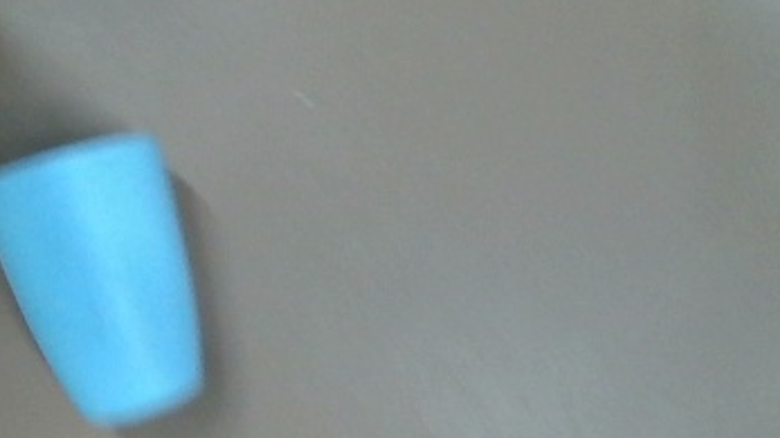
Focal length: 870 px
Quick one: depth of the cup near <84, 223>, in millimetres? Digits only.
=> 336
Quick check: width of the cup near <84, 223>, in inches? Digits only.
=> 2.8
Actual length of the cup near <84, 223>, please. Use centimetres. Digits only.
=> 11.2
